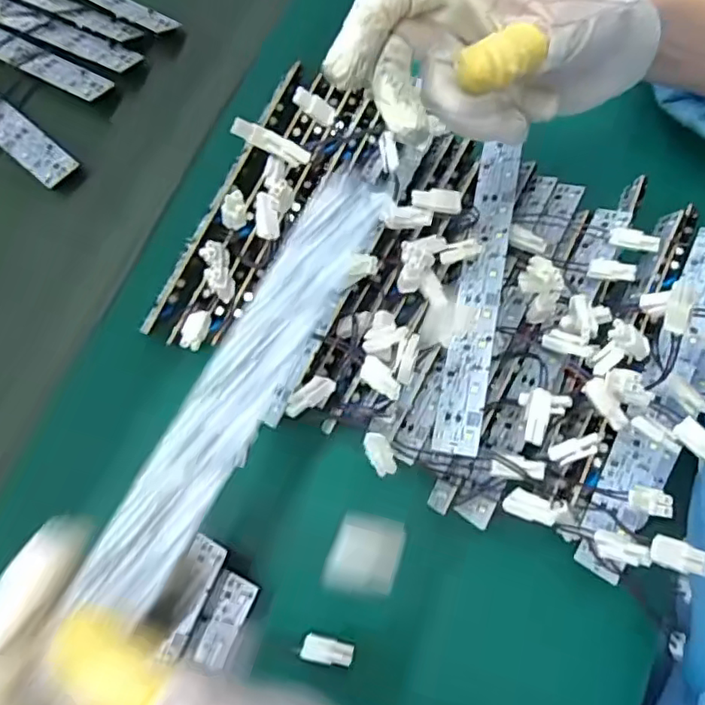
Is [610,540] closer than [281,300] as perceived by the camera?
No

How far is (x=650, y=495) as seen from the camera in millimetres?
245

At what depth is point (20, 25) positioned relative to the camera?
0.416 metres

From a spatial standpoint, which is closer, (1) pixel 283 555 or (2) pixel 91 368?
(1) pixel 283 555

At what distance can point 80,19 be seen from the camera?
1.345 ft

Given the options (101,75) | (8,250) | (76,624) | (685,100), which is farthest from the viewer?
(8,250)

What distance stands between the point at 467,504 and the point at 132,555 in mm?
182

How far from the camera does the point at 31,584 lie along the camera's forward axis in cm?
18.8

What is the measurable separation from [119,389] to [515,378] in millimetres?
360

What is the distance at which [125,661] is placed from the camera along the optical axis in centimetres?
19.1

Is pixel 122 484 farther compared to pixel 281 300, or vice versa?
pixel 122 484

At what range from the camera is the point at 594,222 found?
0.331 metres

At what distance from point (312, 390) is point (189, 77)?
11.41 inches

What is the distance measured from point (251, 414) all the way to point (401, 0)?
0.176 metres

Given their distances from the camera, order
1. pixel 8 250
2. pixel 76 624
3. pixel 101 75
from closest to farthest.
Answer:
pixel 76 624, pixel 101 75, pixel 8 250

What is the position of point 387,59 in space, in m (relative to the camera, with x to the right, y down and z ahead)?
(0.015, -0.124, 0.236)

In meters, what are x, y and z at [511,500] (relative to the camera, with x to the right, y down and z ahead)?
(0.078, 0.071, 0.290)

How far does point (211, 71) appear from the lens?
17.72 inches

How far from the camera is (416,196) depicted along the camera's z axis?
0.293 meters

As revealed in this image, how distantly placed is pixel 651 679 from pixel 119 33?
525mm

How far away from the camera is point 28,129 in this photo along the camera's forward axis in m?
0.403

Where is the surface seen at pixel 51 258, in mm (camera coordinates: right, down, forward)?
(-252, -83, 521)

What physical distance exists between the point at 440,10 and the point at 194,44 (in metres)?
0.268
